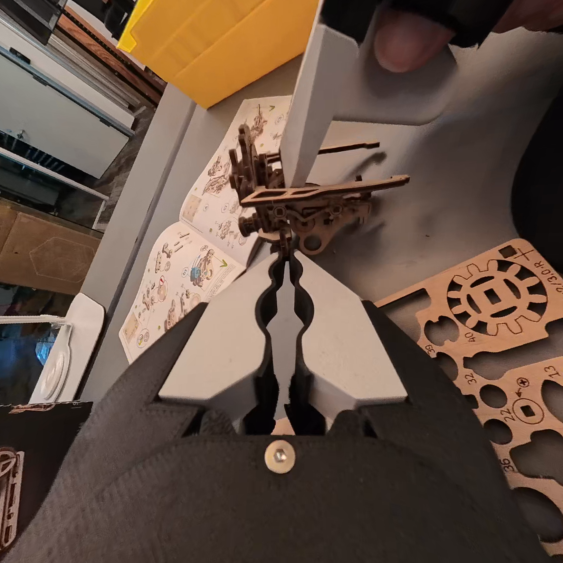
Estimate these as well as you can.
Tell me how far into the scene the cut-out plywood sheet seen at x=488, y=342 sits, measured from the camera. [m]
The cut-out plywood sheet seen at x=488, y=342 sits about 0.096 metres away.
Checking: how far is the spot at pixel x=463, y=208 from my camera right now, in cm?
Depth: 11.9 centimetres.
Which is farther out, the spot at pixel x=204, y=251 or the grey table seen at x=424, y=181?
The spot at pixel x=204, y=251 is the farther one.
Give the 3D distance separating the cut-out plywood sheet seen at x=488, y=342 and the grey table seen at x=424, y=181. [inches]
Looks like 3.3 inches.
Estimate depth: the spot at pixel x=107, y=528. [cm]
It's roughly 4.4 centimetres from the lens.
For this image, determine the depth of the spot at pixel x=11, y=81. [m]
Somewhere near 2.799 metres.
